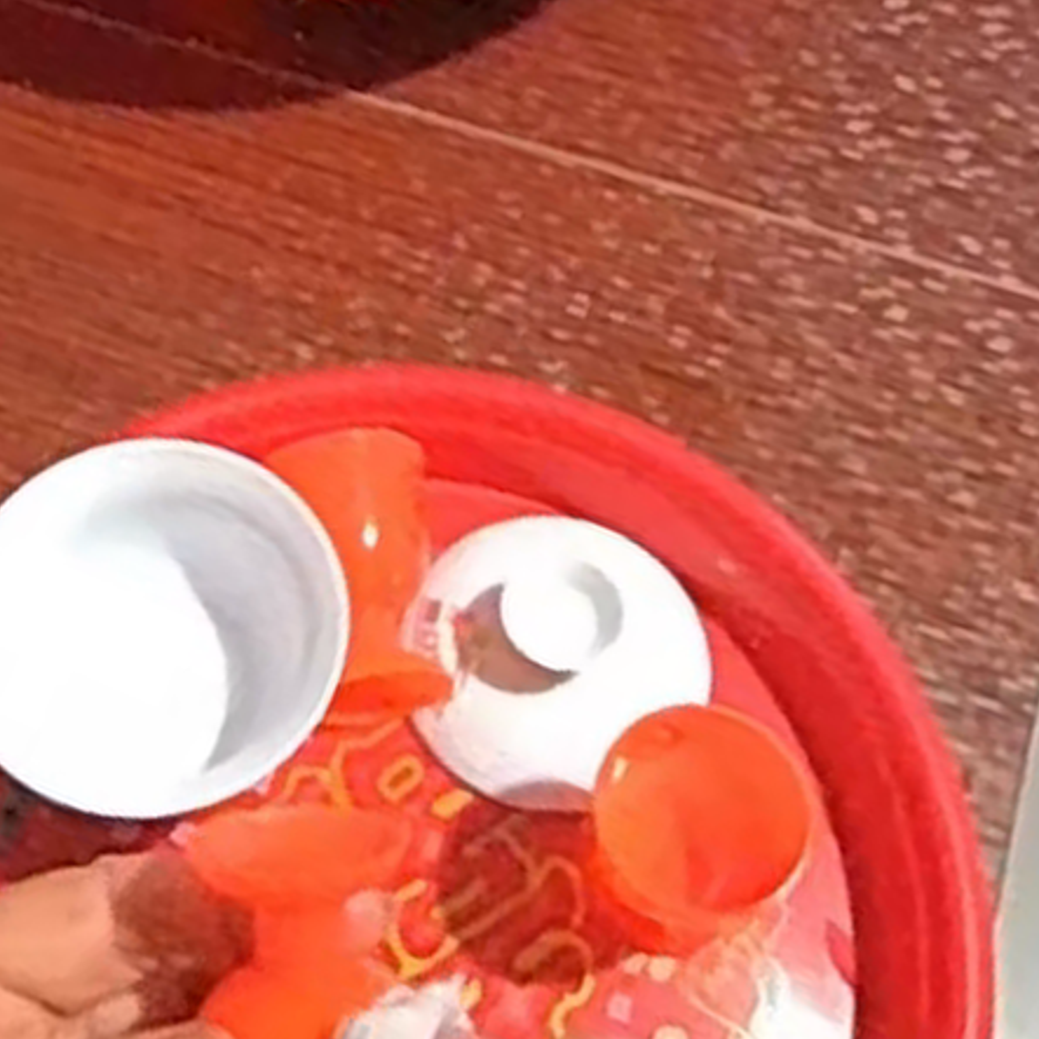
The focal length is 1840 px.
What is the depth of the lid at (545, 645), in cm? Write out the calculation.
Endpoints: (426, 639), (708, 639)
Real size ≈ 6.4 cm
Apparent size = 708 − 426 = 282 px
Depth = focal length × real size ÷ apparent size = 1840 × 6.4 ÷ 282 = 41.8 cm
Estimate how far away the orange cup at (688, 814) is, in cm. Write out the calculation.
Endpoints: (688, 705), (688, 955)
Real size ≈ 5.2 cm
Apparent size = 955 − 705 = 250 px
Depth = focal length × real size ÷ apparent size = 1840 × 5.2 ÷ 250 = 38.3 cm
